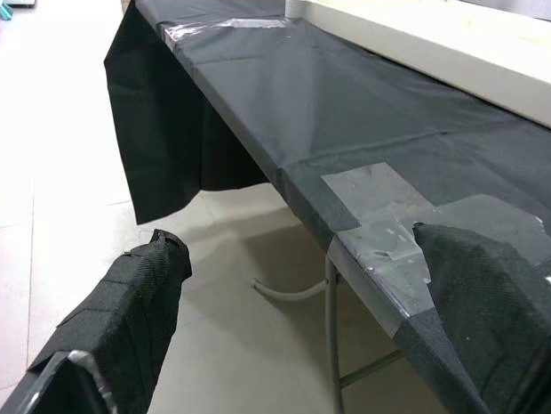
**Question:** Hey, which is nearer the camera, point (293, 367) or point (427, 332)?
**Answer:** point (427, 332)

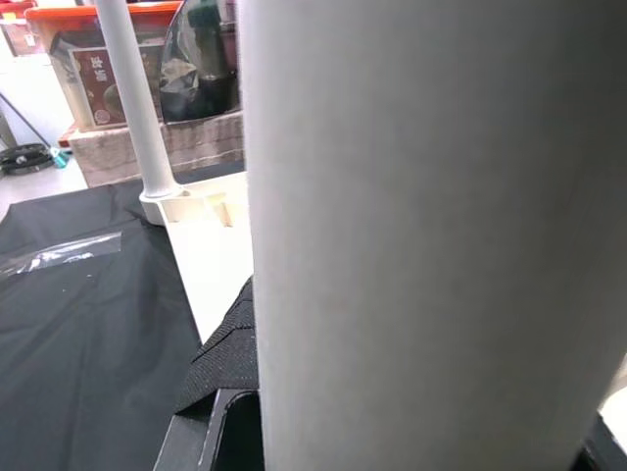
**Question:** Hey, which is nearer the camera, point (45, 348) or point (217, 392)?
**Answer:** point (217, 392)

